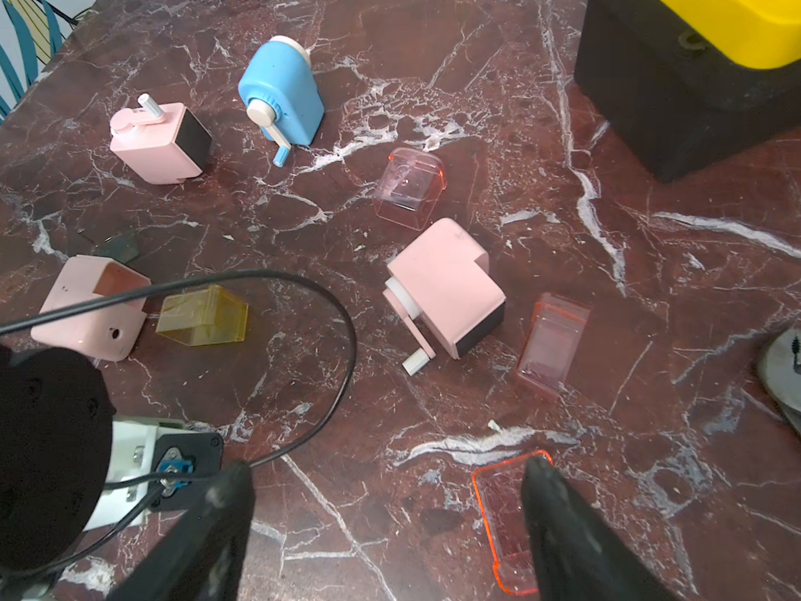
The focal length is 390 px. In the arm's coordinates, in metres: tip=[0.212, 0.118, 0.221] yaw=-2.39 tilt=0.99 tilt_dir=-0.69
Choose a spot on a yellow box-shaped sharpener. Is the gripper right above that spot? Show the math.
Yellow box-shaped sharpener: at (201, 316)
Spot straight below the gripper: (445, 487)
Error right in the image ≈ -0.186 m
Error up in the image ≈ 0.112 m
Image right, in the arm's axes = (cos(yaw), sin(yaw)) = (cos(-2.39), sin(-2.39)) = (-0.731, -0.683)
Image up, in the arm's axes = (-sin(yaw), cos(yaw)) = (0.683, -0.731)
Move = error right · image right + error up · image up = -0.186 · (-0.731, -0.683) + 0.112 · (0.683, -0.731) = (0.212, 0.045) m
Goal = tip + move = (0.212, 0.118) + (0.212, 0.045) = (0.424, 0.163) m
Distance to move = √(0.212² + 0.045²) = 0.217 m
Lined up (within 0.02 m)? 0.217 ≥ 0.02, so no
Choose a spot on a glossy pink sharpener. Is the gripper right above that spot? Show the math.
Glossy pink sharpener: at (158, 136)
Spot straight below the gripper: (445, 487)
Error right in the image ≈ -0.263 m
Error up in the image ≈ 0.287 m
Image right, in the arm's axes = (cos(yaw), sin(yaw)) = (cos(-2.39), sin(-2.39)) = (-0.731, -0.683)
Image up, in the arm's axes = (-sin(yaw), cos(yaw)) = (0.683, -0.731)
Move = error right · image right + error up · image up = -0.263 · (-0.731, -0.683) + 0.287 · (0.683, -0.731) = (0.388, -0.030) m
Goal = tip + move = (0.212, 0.118) + (0.388, -0.030) = (0.600, 0.088) m
Distance to move = √(0.388² + (-0.030)²) = 0.389 m
Lined up (within 0.02 m)? 0.389 ≥ 0.02, so no
